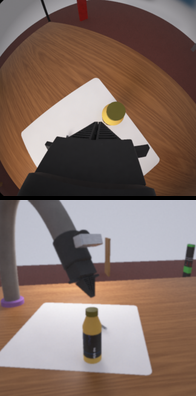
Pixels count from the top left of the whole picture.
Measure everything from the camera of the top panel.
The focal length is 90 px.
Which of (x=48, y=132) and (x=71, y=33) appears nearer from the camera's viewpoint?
(x=48, y=132)

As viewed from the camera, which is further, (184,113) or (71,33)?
(71,33)

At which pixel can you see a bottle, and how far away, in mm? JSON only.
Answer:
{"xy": [113, 113], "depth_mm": 131}

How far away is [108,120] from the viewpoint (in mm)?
152

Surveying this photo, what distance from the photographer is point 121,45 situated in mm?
353

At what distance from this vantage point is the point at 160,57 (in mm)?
1083

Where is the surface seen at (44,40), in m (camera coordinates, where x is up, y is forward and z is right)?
(0.366, 0.416, -0.354)

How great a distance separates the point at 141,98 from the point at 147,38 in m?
1.714

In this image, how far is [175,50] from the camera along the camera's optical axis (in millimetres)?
1169

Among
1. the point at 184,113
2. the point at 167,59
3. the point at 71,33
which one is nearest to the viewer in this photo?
the point at 184,113

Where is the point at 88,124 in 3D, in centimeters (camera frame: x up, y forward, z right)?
(-7.9, 25.6, -3.0)

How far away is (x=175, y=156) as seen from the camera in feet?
0.620

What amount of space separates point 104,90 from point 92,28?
1742mm

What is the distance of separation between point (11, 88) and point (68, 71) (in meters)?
0.381

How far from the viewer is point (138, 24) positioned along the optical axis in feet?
4.718

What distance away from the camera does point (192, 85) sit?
90.1cm

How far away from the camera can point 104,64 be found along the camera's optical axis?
1.048 feet

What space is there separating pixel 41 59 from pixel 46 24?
0.558m
